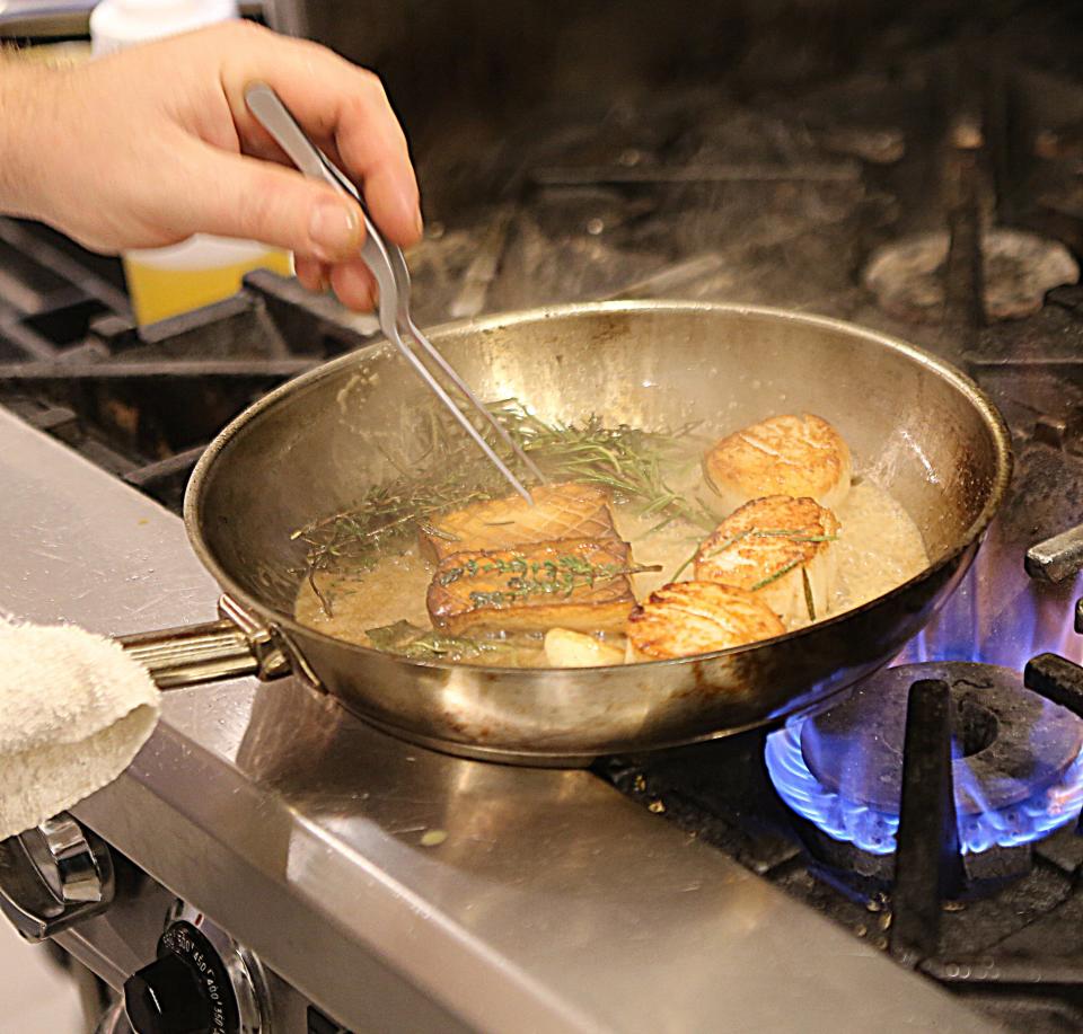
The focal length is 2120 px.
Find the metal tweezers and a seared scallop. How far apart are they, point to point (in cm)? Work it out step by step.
Metal tweezers: pixel (387, 280), depth ≈ 68.6 cm
Seared scallop: pixel (697, 620), depth ≈ 61.1 cm
Gap across the image ≈ 14.3 cm
Depth gap = 68.6 - 61.1 = 7.5 cm
Straight-line distance = √(gap across the image² + depth gap²) = √(14.3² + 7.5²) = 16.1 cm
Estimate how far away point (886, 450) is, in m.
0.732
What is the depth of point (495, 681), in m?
0.555
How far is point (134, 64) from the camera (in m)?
0.662
